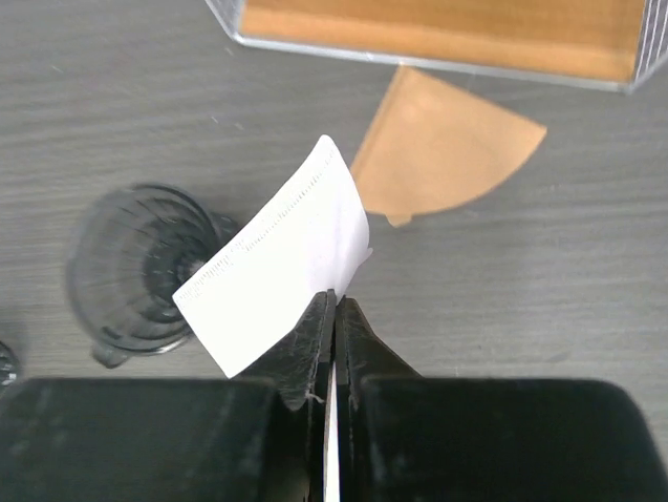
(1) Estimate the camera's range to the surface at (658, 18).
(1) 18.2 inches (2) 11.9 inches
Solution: 2
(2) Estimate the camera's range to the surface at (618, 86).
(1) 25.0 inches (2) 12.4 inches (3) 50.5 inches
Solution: 2
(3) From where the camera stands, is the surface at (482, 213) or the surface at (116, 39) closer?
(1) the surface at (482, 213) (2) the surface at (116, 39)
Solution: 1
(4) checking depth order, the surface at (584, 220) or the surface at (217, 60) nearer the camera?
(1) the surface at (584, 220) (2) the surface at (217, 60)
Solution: 1
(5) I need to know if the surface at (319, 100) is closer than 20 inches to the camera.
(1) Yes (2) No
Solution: 1
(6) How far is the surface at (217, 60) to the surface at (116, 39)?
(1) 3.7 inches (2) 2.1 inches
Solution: 1
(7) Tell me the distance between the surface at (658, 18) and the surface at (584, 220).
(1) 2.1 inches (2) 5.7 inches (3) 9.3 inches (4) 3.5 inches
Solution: 2
